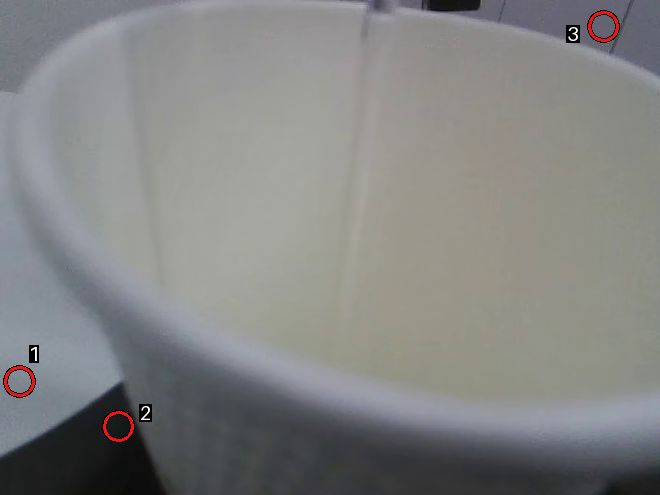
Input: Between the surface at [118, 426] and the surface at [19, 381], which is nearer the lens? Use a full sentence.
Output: Between the surface at [19, 381] and the surface at [118, 426], the one that comes first in depth is the surface at [118, 426].
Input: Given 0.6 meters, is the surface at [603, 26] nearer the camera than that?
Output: no
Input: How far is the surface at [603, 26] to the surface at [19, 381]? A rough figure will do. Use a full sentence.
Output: The segment joining the surface at [603, 26] and the surface at [19, 381] has a length of 1.74 meters.
